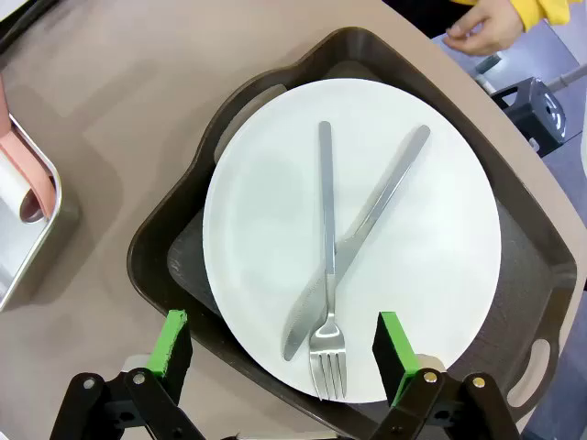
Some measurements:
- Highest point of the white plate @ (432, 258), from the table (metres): 0.022
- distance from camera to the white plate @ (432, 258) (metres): 0.262
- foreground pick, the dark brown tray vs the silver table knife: silver table knife
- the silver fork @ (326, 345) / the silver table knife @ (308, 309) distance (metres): 0.029
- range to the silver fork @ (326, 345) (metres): 0.227
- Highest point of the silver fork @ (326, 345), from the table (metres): 0.023
